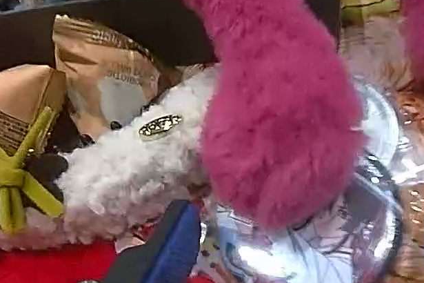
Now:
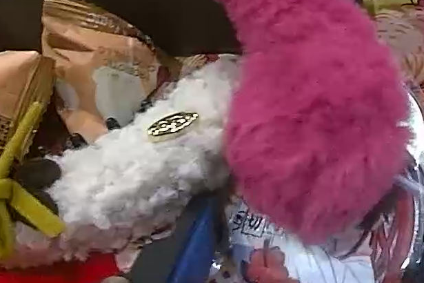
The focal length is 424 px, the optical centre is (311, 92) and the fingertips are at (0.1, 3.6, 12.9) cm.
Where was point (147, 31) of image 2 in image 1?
[146, 45]
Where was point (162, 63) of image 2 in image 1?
[161, 73]
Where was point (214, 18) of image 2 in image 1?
[201, 34]
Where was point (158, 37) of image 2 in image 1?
[156, 50]
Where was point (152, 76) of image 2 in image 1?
[153, 84]
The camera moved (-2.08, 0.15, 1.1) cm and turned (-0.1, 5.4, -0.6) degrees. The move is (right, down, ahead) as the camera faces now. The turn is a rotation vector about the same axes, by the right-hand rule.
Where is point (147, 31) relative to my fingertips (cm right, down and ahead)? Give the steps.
Same point in image 1: (146, 45)
Lens distortion: significant, but it mostly cancels in the depth
With the camera's turn undone = (146, 45) rotated by (0.1, -5.4, 0.6) degrees = (99, 40)
Parallax in x = 99 − 147 = -48 px
Pixels from centre = 99 − 311 = -212 px
Depth = (focal length × move right − pixels from centre × move ahead) / parallax = (424 × (-2.08) − (-212) × 1.1) / (-48) = (-881.92 − (-233.2)) / (-48) = -648.72 / (-48) = 13.5 cm
Right of the camera ≈ -5.5 cm
Down from the camera ≈ -2.1 cm
Offset = (right, down, depth) − fingertips = (-5.5, -2.1, 13.5) − (0.1, 3.6, 12.9) = (-5.6, -5.7, 0.6) cm
If I closed now, would that point be between the fingertips? no
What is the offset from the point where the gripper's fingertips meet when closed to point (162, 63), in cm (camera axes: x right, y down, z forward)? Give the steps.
Same point in image 1: (161, 73)
Lens distortion: small
With the camera's turn undone = (161, 73) rotated by (0.1, -5.4, 0.6) degrees = (115, 70)
Parallax in x = 115 − 162 = -47 px
Pixels from centre = 115 − 311 = -196 px
Depth = (focal length × move right − pixels from centre × move ahead) / parallax = (424 × (-2.08) − (-196) × 1.1) / (-47) = (-881.92 − (-215.6)) / (-47) = -666.32 / (-47) = 14.2 cm
Right of the camera ≈ -5.2 cm
Down from the camera ≈ -1.0 cm
Offset = (right, down, depth) − fingertips = (-5.2, -1.0, 14.2) − (0.1, 3.6, 12.9) = (-5.3, -4.6, 1.3) cm
If I closed now, would that point be between the fingertips? no
